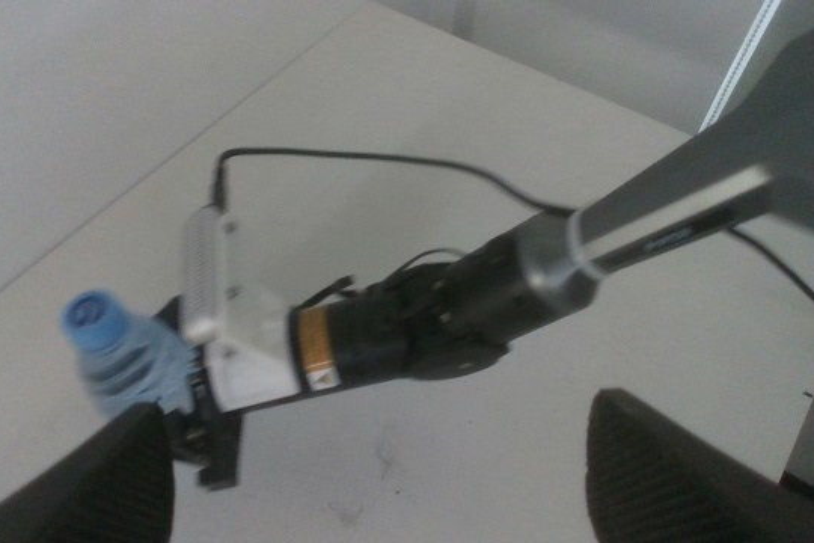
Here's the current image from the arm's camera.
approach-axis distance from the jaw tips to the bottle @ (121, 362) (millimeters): 280
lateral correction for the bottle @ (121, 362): left
